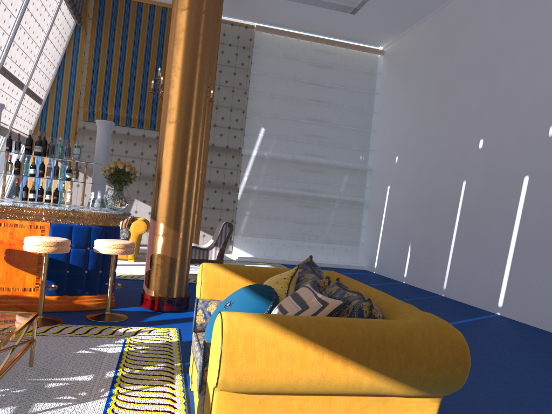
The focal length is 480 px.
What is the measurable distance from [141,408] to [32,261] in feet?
8.73

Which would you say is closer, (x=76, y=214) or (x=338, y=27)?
(x=76, y=214)

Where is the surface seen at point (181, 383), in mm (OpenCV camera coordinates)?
(-712, 1161, 3247)

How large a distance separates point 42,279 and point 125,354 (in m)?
1.29

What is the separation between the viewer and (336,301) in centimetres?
214

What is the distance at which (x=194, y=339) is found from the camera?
292 cm

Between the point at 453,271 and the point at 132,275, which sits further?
the point at 453,271

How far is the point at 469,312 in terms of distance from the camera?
7361mm

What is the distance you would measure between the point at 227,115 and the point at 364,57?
12.8 ft

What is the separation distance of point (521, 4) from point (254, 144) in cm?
634

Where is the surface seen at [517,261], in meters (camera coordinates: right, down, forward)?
(3.45, 0.73, 7.15)

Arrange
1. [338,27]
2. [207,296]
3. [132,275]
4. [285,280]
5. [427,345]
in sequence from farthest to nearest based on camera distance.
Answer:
[338,27], [132,275], [207,296], [285,280], [427,345]

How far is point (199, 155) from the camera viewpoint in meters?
5.50

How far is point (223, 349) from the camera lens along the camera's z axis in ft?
5.40

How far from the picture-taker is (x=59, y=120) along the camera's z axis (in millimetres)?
10781

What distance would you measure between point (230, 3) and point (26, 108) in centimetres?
493

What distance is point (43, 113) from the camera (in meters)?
10.7

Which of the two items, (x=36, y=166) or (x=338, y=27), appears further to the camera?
(x=338, y=27)

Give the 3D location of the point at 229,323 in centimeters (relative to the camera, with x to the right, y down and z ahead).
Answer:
(-20, 40, 171)

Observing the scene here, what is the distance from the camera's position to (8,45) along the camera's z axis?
7.83 meters

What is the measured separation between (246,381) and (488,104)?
25.6ft

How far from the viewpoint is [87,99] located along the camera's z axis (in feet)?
35.5

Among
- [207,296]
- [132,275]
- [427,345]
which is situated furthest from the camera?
[132,275]
